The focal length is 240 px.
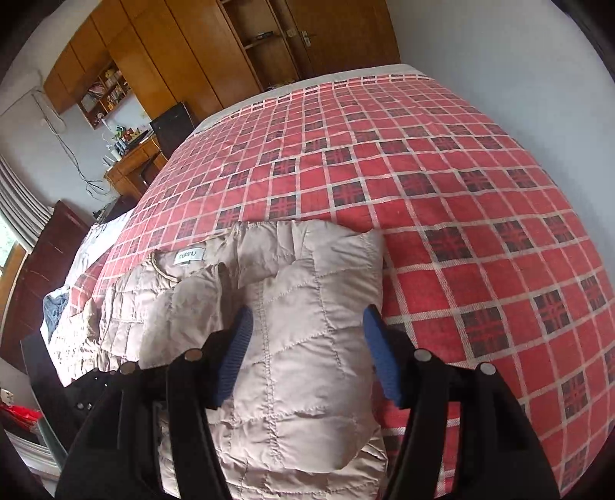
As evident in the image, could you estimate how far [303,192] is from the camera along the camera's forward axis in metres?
0.336

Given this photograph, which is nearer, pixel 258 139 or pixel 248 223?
pixel 248 223

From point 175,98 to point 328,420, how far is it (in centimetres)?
217.8

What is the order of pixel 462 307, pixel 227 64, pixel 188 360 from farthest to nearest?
pixel 227 64 > pixel 462 307 > pixel 188 360

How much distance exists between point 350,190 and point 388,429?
0.921 feet

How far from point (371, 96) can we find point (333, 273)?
498 millimetres

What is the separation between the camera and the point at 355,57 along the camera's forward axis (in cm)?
155.1

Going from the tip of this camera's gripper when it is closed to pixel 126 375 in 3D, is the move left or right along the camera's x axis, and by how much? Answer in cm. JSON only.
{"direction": "left", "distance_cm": 6.7}

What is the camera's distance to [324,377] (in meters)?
0.158

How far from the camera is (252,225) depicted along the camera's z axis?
299mm

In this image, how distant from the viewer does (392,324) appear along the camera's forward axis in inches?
7.68

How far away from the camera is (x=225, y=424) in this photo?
0.535 ft

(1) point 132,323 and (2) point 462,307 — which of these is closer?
(2) point 462,307

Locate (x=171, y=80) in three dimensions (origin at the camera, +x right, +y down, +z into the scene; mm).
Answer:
(-1098, -1364, 1262)

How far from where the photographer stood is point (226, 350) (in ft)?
0.274

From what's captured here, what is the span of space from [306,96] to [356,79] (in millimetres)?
160

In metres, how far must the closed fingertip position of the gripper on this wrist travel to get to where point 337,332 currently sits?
0.058

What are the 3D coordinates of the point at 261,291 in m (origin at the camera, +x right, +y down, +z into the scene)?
(-0.048, 0.040, 0.234)

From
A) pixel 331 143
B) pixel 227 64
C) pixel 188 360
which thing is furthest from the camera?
pixel 227 64

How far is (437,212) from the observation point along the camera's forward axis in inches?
9.68

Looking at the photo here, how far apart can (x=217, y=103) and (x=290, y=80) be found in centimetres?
60.7

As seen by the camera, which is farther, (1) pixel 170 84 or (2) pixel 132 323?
(1) pixel 170 84

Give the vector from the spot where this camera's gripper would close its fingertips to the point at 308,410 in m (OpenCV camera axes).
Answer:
(-0.002, 0.078, 0.014)

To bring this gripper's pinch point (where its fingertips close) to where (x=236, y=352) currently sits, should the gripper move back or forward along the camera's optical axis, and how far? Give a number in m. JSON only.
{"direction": "back", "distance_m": 0.038}

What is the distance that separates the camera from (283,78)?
4.914ft

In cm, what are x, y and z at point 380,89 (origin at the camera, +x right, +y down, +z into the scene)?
(18.8, -42.7, 49.2)

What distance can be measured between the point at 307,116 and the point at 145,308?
1.685 feet
